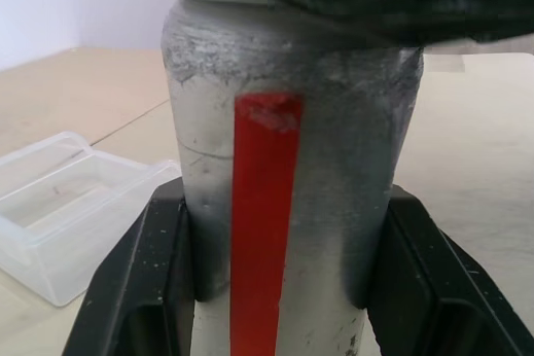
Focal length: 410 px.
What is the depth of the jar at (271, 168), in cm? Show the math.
Real size ≈ 3.7 cm
Edge pixels: (183, 176), (397, 158)
Size in pixels = √((397 - 183)² + (176 - 158)²) = 215 px
Depth = focal length × real size / size in pixels = 410 × 3.7 / 215 = 7.1 cm
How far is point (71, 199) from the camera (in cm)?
27.6
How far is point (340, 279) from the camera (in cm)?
7.5
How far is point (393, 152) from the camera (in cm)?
6.7
